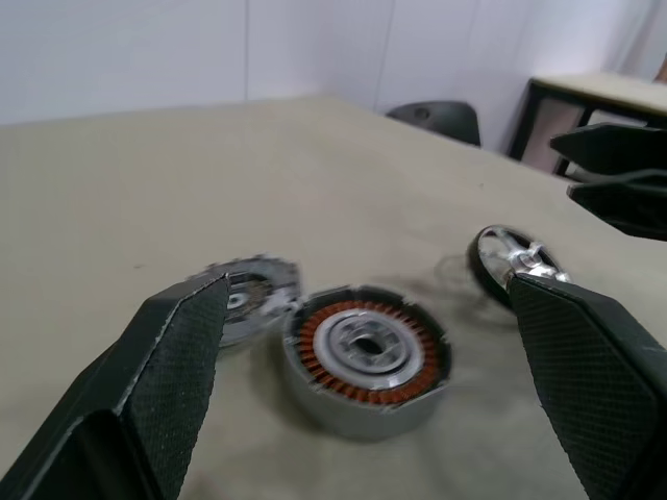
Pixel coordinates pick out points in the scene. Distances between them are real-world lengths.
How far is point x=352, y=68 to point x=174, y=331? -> 88.1 centimeters
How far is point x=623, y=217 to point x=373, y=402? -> 15.2 centimeters
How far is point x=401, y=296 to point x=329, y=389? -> 8.6 centimeters
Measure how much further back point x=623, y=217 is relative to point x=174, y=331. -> 12.6 centimeters
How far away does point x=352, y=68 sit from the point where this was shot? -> 85.4 centimeters
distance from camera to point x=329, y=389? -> 20.4 centimeters
